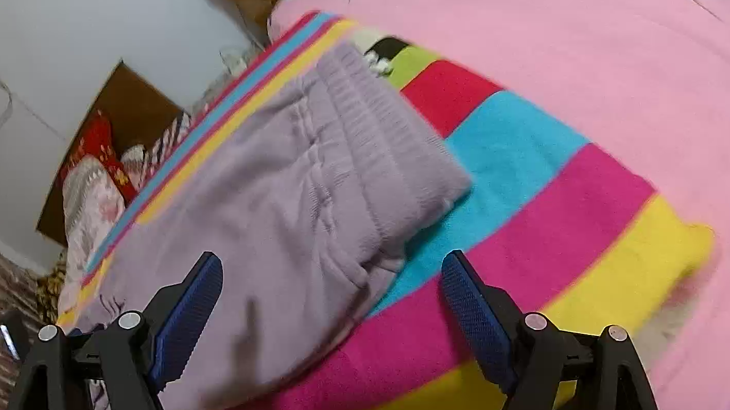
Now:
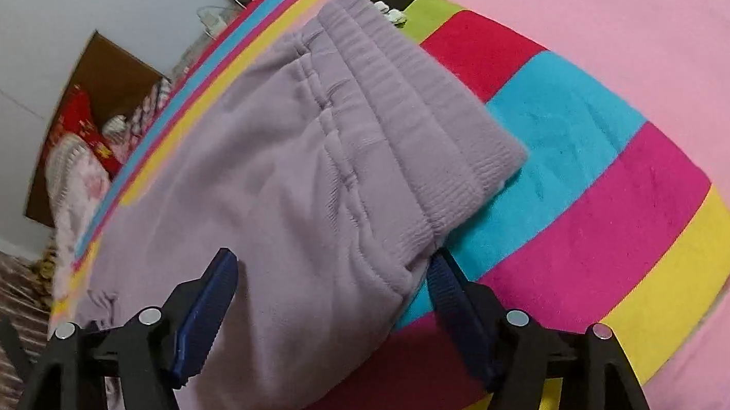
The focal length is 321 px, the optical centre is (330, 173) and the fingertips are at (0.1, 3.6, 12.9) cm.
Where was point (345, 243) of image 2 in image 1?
[318, 247]
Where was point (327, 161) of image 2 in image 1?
[310, 186]
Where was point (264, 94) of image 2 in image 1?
[268, 132]
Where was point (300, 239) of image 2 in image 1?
[286, 245]
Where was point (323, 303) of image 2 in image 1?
[299, 293]
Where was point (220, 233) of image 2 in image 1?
[221, 244]
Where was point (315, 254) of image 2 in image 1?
[296, 256]
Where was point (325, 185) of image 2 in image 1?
[308, 204]
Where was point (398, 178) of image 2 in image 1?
[360, 198]
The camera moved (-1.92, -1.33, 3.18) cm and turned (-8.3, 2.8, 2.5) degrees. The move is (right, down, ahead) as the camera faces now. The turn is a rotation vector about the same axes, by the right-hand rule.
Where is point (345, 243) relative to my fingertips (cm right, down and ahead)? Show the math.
Match in image 1: (318, 247)
Lens distortion: small
Corrected for the turn = (318, 247) rotated by (8.3, -2.8, -2.5) degrees = (305, 200)
Parallax in y = 200 - 243 = -43 px
Pixels from centre = 200 - 173 = 27 px
Depth = (focal length * move down - pixels from centre * move ahead) / parallax = (321 * (-1.33) - 27 * 3.18) / (-43) = (-426.93 - 85.86) / (-43) = -512.79 / (-43) = 11.9 cm
Right of the camera = (x - centre x) * depth / focal length = (345 - 330) * 11.9 / 321 = 0.6 cm
Down from the camera = (y - centre y) * depth / focal length = (243 - 173) * 11.9 / 321 = 2.6 cm
Offset = (right, down, depth) - fingertips = (0.6, 2.6, 11.9) - (0.1, 3.6, 12.9) = (0.5, -1.0, -1.0) cm
Between the fingers? maybe
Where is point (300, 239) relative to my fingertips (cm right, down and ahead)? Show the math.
Match in image 1: (286, 245)
Lens distortion: small
Corrected for the turn = (286, 245) rotated by (8.3, -2.8, -2.5) degrees = (273, 200)
Parallax in y = 200 - 239 = -39 px
Pixels from centre = 200 - 173 = 27 px
Depth = (focal length * move down - pixels from centre * move ahead) / parallax = (321 * (-1.33) - 27 * 3.18) / (-39) = (-426.93 - 85.86) / (-39) = -512.79 / (-39) = 13.1 cm
Right of the camera = (x - centre x) * depth / focal length = (300 - 330) * 13.1 / 321 = -1.2 cm
Down from the camera = (y - centre y) * depth / focal length = (239 - 173) * 13.1 / 321 = 2.7 cm
Offset = (right, down, depth) - fingertips = (-1.2, 2.7, 13.1) - (0.1, 3.6, 12.9) = (-1.3, -0.9, 0.2) cm
Between the fingers? yes
